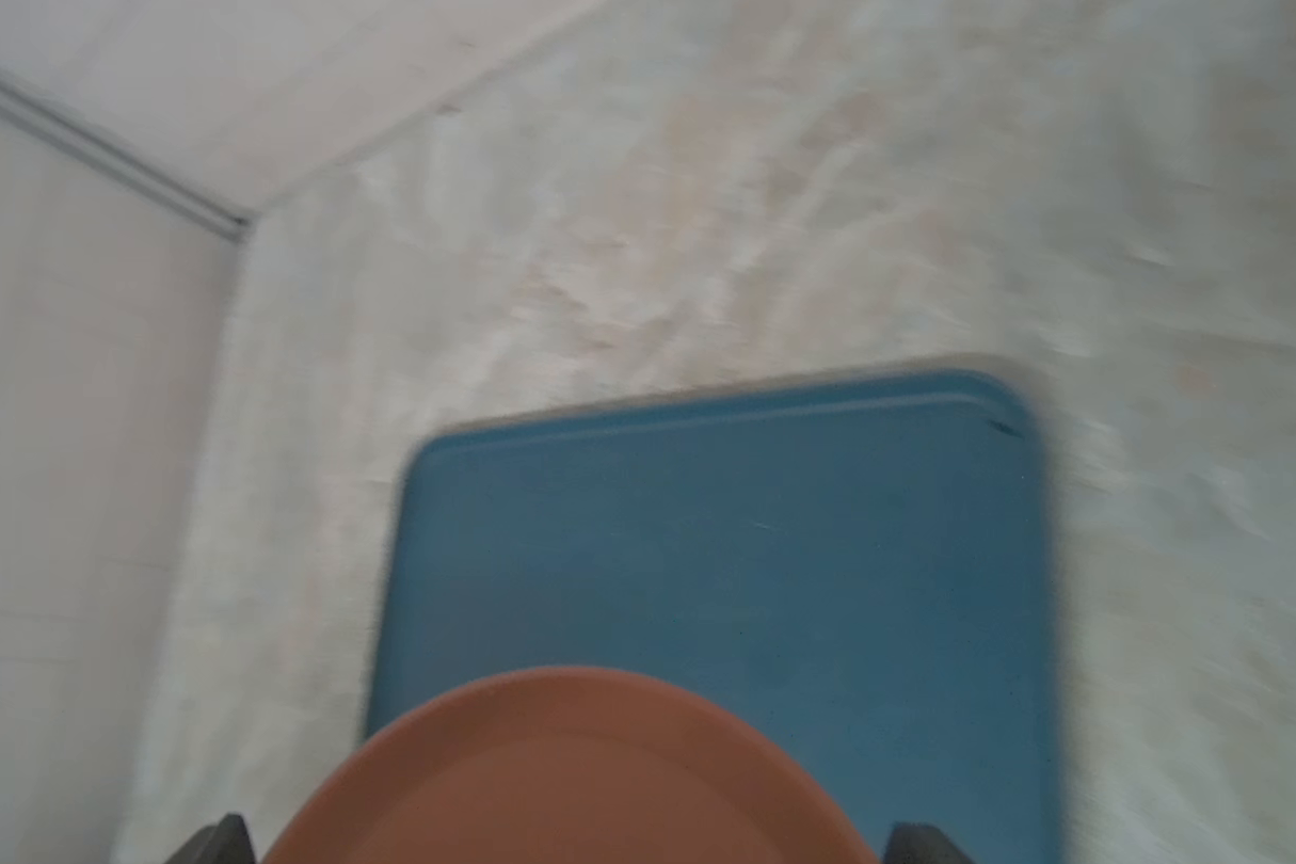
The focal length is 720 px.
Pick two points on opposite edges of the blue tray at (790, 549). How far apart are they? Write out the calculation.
Physical size: about 38.8 cm
Edge pixels: (409, 474), (1055, 666)
Size in pixels = sqrt((1055 - 409)^2 + (666 - 474)^2) = 674 px
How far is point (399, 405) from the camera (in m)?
0.553
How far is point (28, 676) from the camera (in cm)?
67.0
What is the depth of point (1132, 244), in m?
0.285
